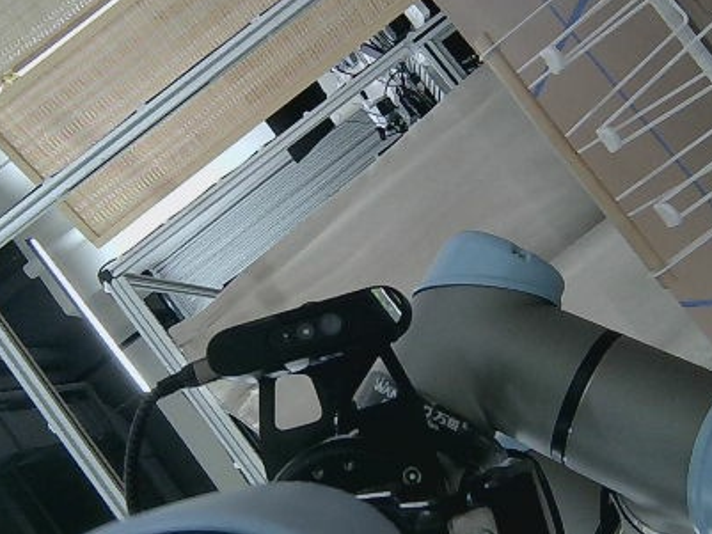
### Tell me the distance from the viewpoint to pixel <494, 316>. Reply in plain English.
Depth: 18.7 inches.

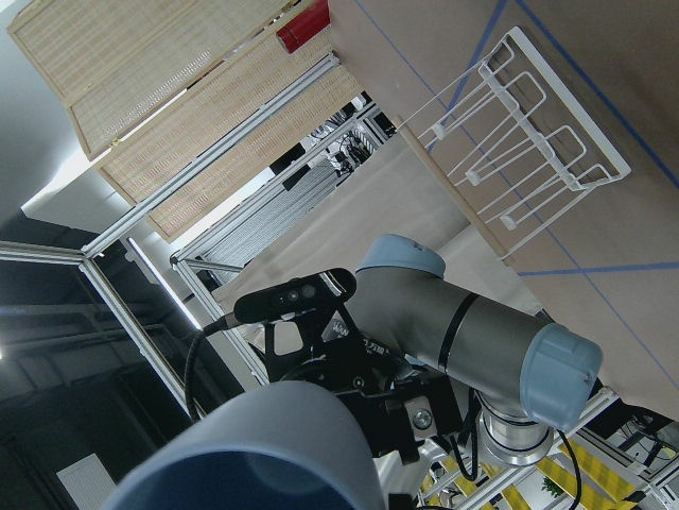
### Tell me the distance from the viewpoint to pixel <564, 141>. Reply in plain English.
Depth: 26.5 inches.

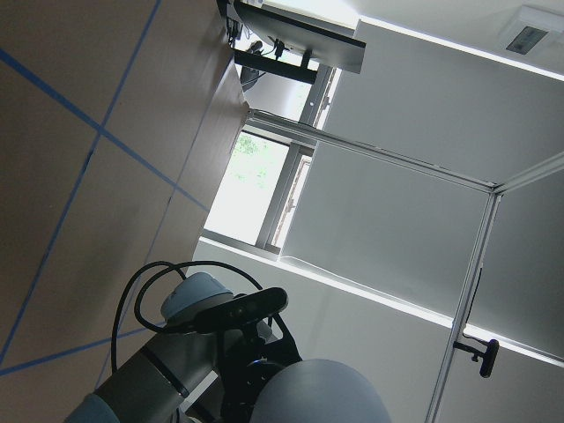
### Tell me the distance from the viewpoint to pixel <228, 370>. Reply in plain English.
Depth: 17.3 inches.

